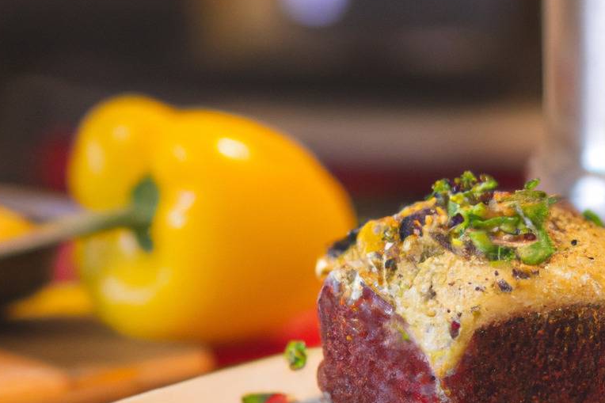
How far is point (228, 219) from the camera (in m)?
0.575
